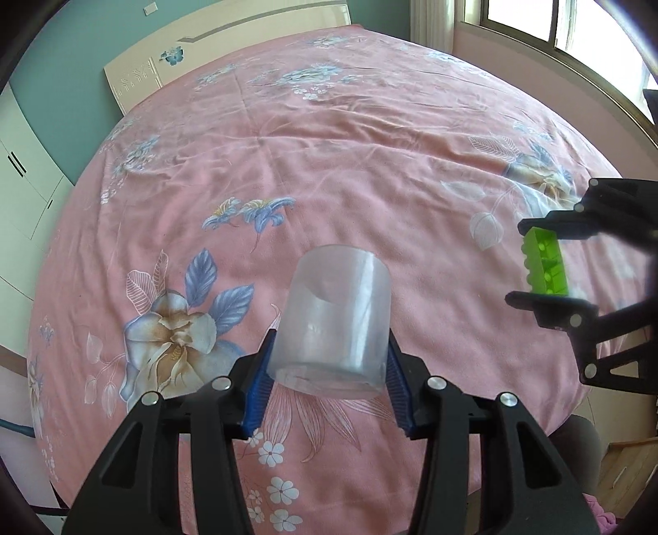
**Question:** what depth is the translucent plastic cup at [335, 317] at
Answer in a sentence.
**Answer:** The translucent plastic cup at [335, 317] sits 0.090 metres from the camera.

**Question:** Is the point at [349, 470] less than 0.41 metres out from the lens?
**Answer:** Yes

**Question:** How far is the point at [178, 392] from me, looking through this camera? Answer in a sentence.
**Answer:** The photo places the point at [178, 392] at a depth of 0.214 metres.

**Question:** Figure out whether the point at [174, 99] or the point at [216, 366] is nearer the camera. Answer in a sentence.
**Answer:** Of the point at [174, 99] and the point at [216, 366], the one nearer the lens is the point at [216, 366].

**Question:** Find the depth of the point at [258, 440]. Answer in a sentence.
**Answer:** From where the picture was taken, the point at [258, 440] is about 0.182 metres away.

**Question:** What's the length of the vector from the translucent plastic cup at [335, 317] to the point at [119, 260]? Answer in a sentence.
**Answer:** The point at [119, 260] lies at a distance from the translucent plastic cup at [335, 317] of about 0.445 metres.

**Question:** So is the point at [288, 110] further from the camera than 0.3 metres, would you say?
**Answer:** Yes

